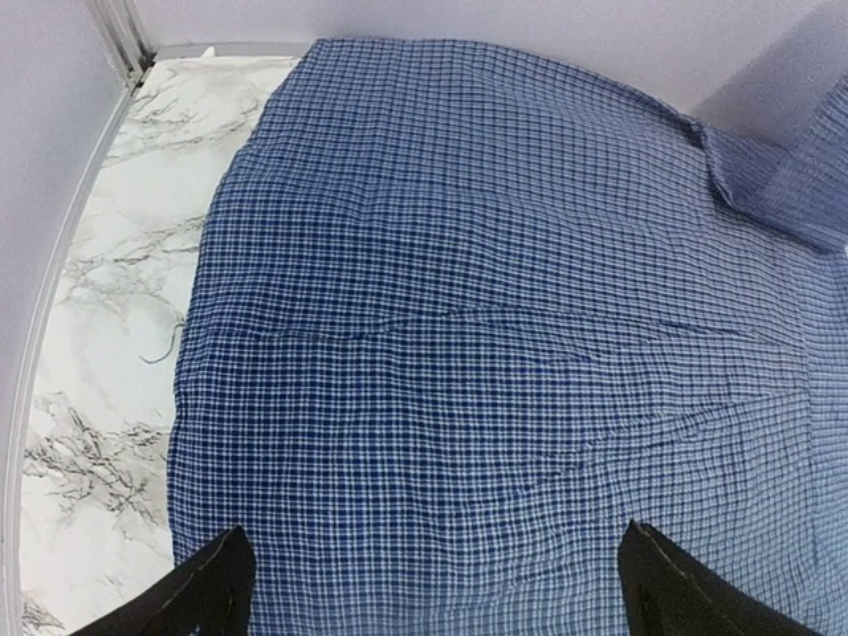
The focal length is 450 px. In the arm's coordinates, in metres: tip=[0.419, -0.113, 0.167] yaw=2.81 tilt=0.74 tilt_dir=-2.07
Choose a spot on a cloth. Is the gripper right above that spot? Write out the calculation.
Cloth: pixel (464, 331)
Spot straight below the gripper: (397, 500)
Offset right in the picture ~ 0.041 m
Offset up in the picture ~ 0.100 m
Picture right, in the arm's axes = (cos(yaw), sin(yaw)) = (cos(2.81), sin(2.81)) = (-0.946, 0.326)
Picture up, in the arm's axes = (-sin(yaw), cos(yaw)) = (-0.326, -0.946)
Move = offset right * picture right + offset up * picture up = 0.041 * (-0.946, 0.326) + 0.100 * (-0.326, -0.946) = (-0.071, -0.081) m
New position = tip + move = (0.419, -0.113) + (-0.071, -0.081) = (0.348, -0.194) m
Distance to move = sqrt((-0.071)**2 + (-0.081)**2) = 0.108 m
Lined up (within 0.02 m)? 0.108 >= 0.02, so no
